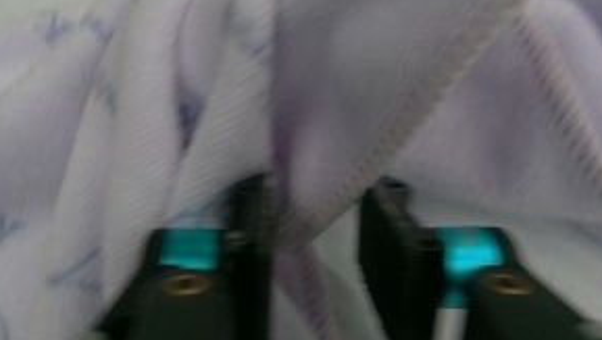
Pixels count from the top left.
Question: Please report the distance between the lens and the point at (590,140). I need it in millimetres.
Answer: 95 millimetres.

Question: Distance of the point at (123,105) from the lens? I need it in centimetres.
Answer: 10.9 centimetres.

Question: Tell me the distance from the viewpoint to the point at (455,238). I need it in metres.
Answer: 0.077 metres.

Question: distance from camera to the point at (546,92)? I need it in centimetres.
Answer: 9.7 centimetres.

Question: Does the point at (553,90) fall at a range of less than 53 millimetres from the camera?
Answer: No.

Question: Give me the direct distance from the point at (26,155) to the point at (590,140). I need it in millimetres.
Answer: 128 millimetres.

